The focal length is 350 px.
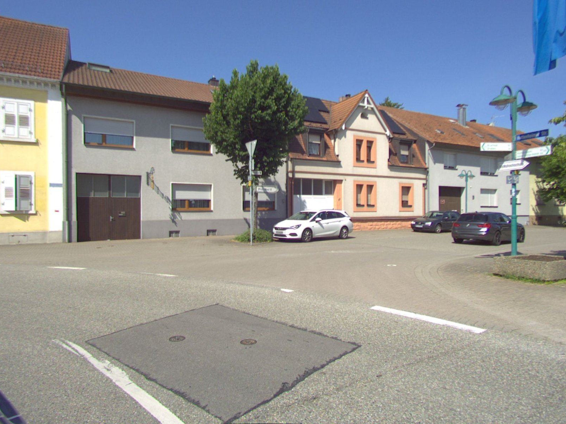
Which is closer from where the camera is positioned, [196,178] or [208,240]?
[208,240]

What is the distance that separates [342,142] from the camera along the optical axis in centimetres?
2384

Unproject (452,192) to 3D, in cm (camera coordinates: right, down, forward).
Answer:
(1411, -161, 3026)

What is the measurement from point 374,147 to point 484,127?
2106 cm

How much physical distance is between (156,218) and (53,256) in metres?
6.56

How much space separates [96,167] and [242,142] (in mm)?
7034

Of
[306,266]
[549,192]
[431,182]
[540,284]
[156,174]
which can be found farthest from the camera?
[549,192]

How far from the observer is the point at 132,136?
17.2 m

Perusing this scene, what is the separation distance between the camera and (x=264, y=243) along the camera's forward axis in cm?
1535

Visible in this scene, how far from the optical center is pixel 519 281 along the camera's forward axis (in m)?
6.84

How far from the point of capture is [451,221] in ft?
52.3

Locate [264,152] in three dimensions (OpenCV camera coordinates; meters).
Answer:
(-0.92, -2.75, 16.75)

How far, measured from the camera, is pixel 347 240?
17.1 m

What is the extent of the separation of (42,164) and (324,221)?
42.7 feet

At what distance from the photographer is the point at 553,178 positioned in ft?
106

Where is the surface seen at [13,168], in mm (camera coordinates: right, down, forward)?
(-11741, -1840, 14785)

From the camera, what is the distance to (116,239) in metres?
17.0

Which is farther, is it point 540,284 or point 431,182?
point 431,182

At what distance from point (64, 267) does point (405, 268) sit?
872 centimetres

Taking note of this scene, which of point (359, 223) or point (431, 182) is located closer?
point (359, 223)

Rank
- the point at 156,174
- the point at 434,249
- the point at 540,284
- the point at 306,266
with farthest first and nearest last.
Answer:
1. the point at 156,174
2. the point at 434,249
3. the point at 306,266
4. the point at 540,284

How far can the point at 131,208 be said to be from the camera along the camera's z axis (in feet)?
57.2

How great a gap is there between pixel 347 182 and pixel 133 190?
1358cm
